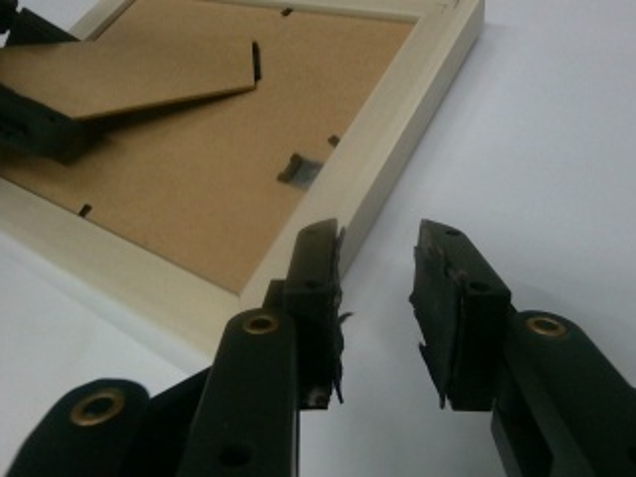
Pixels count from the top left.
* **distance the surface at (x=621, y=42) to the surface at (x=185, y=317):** 224 millimetres.
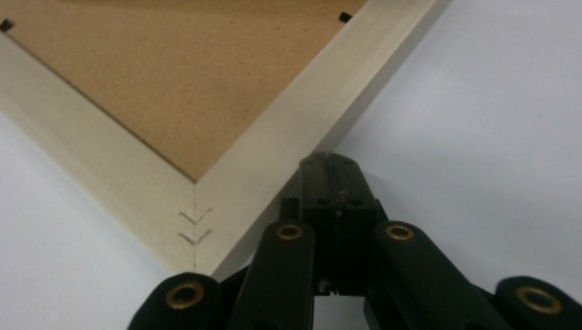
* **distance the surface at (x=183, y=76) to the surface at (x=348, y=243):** 138 millimetres.
